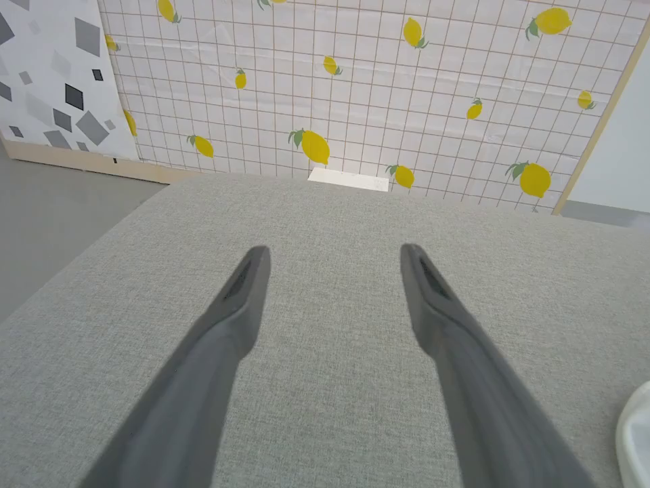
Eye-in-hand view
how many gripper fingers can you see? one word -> Two
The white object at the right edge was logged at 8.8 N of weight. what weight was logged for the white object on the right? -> 8.8 N
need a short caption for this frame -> Open gripper over a bare grey surface
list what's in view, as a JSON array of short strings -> ["gripper fingers", "grey textured surface", "lemon-print grid backdrop", "sheet with grey and black diamonds", "white rounded object", "grey floor"]
How far back from the lens is the spot at pixel [91, 284]? -> 27.4 centimetres
Which one's further back, the spot at pixel [139, 170] or the spot at pixel [347, 346]? -> The spot at pixel [139, 170]
Depth to the lemon-print screen seen at [365, 102], please. -> 81.8 centimetres
